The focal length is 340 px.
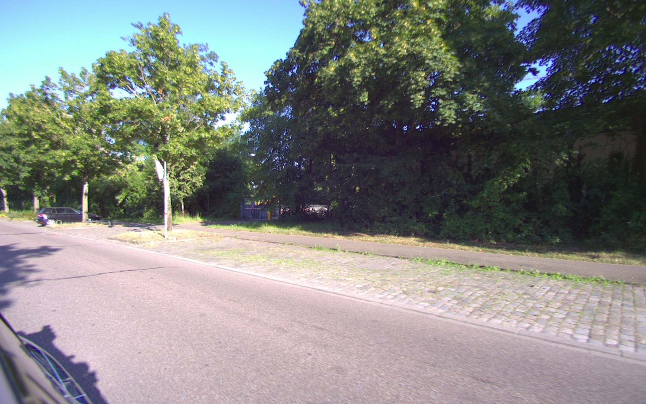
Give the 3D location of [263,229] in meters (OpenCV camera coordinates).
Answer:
(-3.32, 1.69, 20.51)

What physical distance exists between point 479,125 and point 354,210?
6690 millimetres

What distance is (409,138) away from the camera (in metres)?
19.1

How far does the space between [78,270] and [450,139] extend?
1612 centimetres

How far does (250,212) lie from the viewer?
34.1 meters

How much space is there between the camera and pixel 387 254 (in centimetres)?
1060

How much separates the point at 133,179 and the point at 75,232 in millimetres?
14417

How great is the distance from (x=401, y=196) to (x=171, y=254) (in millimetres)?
9305

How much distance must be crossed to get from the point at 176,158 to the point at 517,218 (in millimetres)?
15201

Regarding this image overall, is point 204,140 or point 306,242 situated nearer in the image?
point 306,242

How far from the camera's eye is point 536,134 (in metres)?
12.0

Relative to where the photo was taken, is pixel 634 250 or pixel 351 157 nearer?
pixel 634 250

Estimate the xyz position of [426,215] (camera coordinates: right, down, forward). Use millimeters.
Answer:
(5252, 669, 16198)

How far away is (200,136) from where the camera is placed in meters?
16.0

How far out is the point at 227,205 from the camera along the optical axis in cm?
3242

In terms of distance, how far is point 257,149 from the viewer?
81.3ft

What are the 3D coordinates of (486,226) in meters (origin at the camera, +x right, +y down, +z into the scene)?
(6.39, 0.95, 12.71)

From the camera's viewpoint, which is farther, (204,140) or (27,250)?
(204,140)

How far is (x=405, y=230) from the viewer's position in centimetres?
1447

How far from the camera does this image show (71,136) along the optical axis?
2352cm

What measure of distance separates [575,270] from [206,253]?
1059 cm

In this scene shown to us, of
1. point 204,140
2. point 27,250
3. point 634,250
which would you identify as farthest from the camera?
point 204,140

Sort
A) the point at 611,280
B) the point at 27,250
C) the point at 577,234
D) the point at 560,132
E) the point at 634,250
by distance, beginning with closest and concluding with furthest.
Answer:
the point at 611,280 → the point at 634,250 → the point at 560,132 → the point at 27,250 → the point at 577,234
